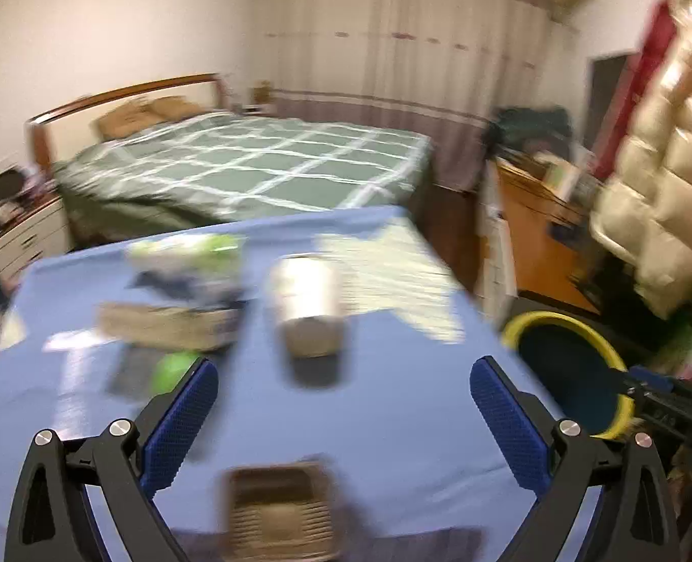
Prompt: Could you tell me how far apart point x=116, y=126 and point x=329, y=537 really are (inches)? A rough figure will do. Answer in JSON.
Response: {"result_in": 97}

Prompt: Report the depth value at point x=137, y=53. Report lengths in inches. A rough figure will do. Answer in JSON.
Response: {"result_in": 61}

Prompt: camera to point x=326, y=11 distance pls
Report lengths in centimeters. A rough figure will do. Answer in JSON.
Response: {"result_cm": 229}

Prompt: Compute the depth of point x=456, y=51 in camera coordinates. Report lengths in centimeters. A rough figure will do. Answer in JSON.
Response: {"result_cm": 216}

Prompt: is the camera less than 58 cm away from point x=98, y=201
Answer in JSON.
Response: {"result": false}

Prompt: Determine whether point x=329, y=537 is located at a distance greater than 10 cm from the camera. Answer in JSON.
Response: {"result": true}

